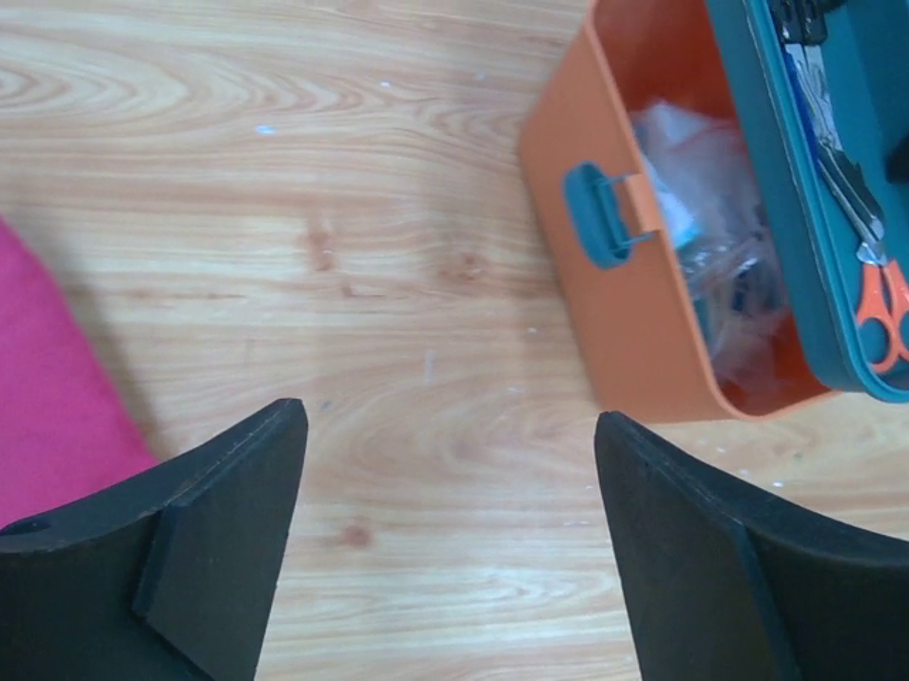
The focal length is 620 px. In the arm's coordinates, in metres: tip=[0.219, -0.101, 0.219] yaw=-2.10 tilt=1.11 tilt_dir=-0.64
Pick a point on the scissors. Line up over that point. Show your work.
Scissors: at (889, 304)
Where the gripper would land: (374, 458)
Error right in the picture ≈ 0.204 m
Error up in the picture ≈ 0.064 m
Picture right, in the arm's axes = (cos(yaw), sin(yaw)) = (cos(-2.10), sin(-2.10)) = (-0.505, -0.863)
Picture up, in the arm's axes = (-sin(yaw), cos(yaw)) = (0.863, -0.505)
Move = error right * picture right + error up * picture up = 0.204 * (-0.505, -0.863) + 0.064 * (0.863, -0.505) = (-0.048, -0.208) m
Goal = tip + move = (0.219, -0.101) + (-0.048, -0.208) = (0.171, -0.309) m
Length of the move = sqrt((-0.048)^2 + (-0.208)^2) = 0.213 m
Already lined up (within 0.02 m)? 0.213 >= 0.02, so no
